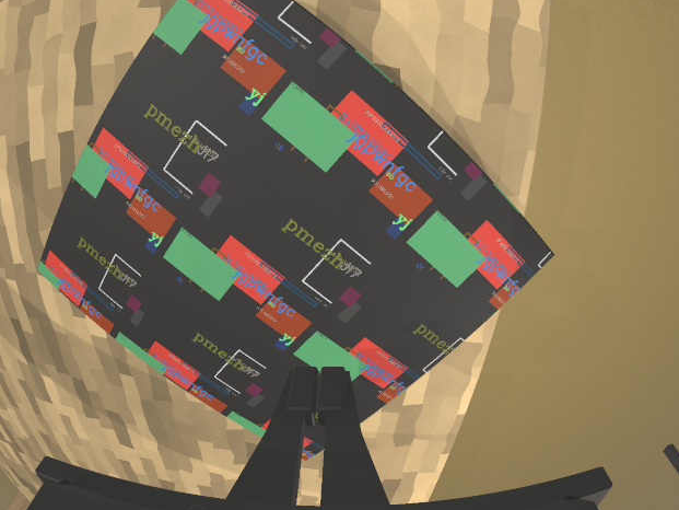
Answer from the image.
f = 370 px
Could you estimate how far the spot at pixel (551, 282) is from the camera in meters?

1.124 meters

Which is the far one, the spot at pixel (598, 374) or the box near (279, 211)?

the spot at pixel (598, 374)

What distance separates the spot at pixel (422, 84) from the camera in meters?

0.188 meters

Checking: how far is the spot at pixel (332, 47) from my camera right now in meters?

0.129 meters

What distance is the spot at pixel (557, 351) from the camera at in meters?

1.238 meters

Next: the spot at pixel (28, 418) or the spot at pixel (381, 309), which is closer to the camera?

the spot at pixel (381, 309)

